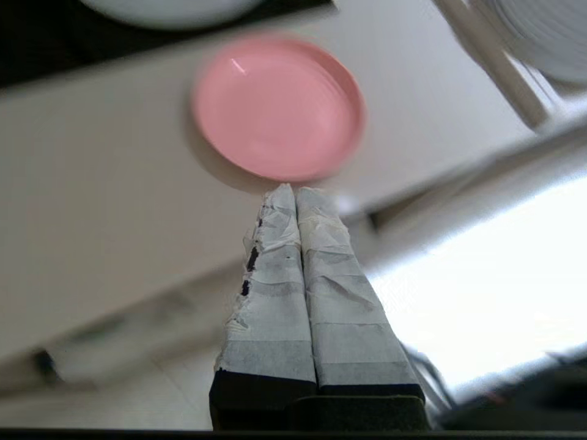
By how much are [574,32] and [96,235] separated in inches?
24.13

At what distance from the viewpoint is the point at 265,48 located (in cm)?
49.0

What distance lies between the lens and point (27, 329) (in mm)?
339

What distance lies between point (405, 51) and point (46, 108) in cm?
46.2

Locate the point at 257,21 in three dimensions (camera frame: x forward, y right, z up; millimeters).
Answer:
(522, -48, 261)

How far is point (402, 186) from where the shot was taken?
48.4 centimetres

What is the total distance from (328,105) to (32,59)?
0.35 metres

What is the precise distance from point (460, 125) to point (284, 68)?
0.24 metres

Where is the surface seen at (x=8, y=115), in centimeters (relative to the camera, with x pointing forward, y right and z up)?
(40.0, -30.5, 11.2)

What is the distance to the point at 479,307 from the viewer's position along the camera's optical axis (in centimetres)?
123.3

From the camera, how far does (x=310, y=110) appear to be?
1.604 ft

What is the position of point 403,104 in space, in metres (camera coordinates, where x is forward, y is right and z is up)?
(0.528, 0.141, 0.149)

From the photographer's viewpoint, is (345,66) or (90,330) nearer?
(90,330)

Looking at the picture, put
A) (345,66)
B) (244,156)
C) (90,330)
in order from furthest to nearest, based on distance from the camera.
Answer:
(345,66) → (244,156) → (90,330)

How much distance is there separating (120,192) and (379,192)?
289mm

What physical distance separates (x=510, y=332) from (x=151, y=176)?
119.4 centimetres

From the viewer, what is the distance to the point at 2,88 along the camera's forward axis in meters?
0.41

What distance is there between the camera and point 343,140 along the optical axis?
0.47 m

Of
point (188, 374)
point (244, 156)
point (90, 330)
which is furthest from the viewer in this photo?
point (188, 374)

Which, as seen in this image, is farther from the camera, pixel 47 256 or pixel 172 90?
pixel 172 90

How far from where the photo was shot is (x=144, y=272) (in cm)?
37.8

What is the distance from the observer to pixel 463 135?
20.86 inches
